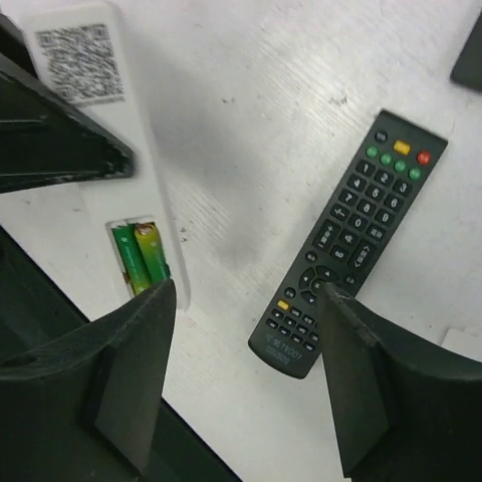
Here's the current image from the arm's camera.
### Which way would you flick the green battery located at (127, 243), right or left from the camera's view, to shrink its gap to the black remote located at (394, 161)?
Right

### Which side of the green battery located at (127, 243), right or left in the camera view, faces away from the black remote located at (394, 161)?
Left

